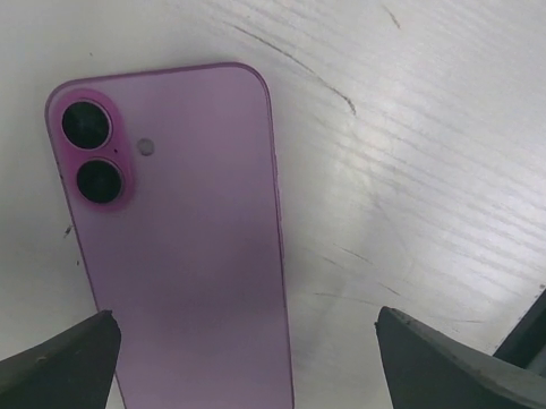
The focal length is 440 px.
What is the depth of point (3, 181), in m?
0.150
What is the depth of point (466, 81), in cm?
14.6
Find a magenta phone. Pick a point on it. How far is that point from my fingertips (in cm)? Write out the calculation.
Where the fingertips would meet: pixel (248, 318), depth ≈ 14.9 cm
Magenta phone: pixel (164, 153), depth ≈ 14.4 cm
Forward = object depth - fingertip depth = 14.4 - 14.9 = -0.5 cm
Right of the fingertips ≈ -2.7 cm
Down from the fingertips ≈ -5.4 cm
Straight-line distance = √(forward² + right² + down²) = √((-0.5)² + (-2.7)² + (-5.4)²) = 6.1 cm
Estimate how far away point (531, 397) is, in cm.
7.6
